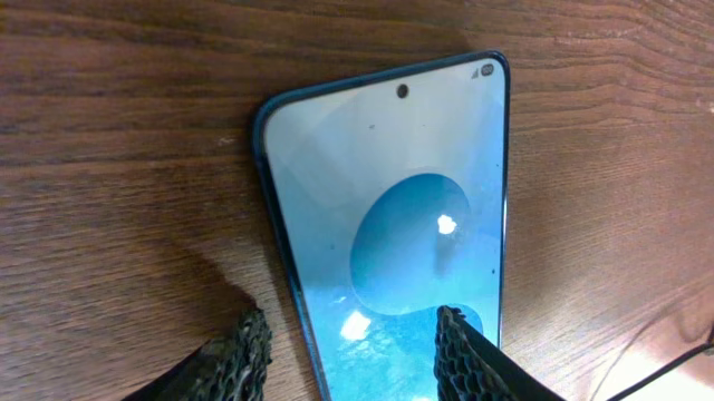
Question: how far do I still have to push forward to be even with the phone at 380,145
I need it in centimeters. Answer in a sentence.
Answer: The approach-axis offset between the TCP and the phone at 380,145 is 1.7 centimeters.

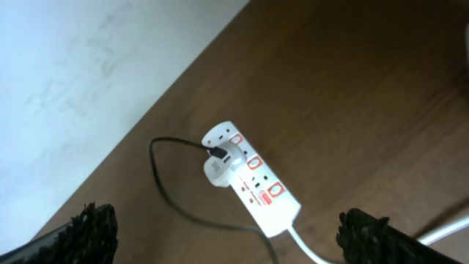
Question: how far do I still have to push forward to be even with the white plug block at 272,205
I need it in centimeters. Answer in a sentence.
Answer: The approach-axis offset between the TCP and the white plug block at 272,205 is 19.7 centimeters.

